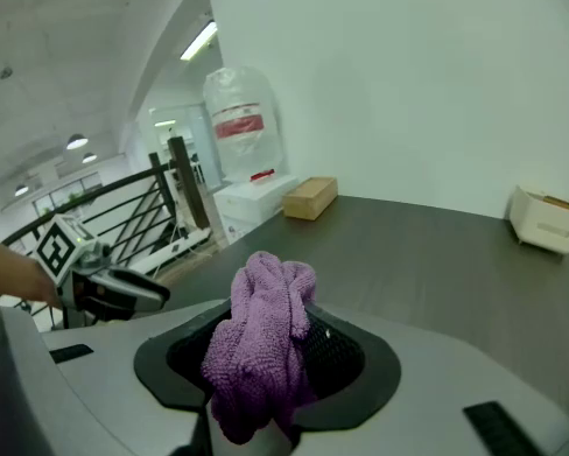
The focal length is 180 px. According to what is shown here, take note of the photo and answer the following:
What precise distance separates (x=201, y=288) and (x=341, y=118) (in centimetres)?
69.9

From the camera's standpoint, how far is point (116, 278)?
19.2 cm

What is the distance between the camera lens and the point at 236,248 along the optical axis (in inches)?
19.57

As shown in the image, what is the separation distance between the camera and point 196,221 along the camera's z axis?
2.091m

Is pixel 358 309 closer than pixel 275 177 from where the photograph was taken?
Yes

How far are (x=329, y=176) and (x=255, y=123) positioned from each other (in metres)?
0.365

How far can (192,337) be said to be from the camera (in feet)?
0.198

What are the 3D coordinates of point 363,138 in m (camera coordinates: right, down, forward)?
(0.286, -0.313, 0.556)

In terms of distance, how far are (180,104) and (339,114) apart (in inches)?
174.42

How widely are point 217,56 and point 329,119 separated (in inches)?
151.37

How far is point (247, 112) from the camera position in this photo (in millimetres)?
537

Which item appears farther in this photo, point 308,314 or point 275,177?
point 275,177

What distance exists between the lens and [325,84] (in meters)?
0.519

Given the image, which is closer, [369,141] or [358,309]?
[358,309]

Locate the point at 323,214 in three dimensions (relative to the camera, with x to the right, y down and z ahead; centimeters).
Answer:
(13.7, -4.8, 60.9)

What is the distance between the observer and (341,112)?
1.805 ft

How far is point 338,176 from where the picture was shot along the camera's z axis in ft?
2.256

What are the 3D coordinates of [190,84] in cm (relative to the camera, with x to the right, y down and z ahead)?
(-222.4, -348.0, 309.8)

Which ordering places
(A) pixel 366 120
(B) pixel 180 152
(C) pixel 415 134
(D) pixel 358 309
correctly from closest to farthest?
(D) pixel 358 309, (C) pixel 415 134, (A) pixel 366 120, (B) pixel 180 152

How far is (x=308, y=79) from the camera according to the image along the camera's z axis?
54.0 centimetres

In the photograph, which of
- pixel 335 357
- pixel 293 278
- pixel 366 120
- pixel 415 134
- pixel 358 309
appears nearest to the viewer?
pixel 335 357

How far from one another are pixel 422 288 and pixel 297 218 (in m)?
0.415

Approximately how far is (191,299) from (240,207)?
406 mm
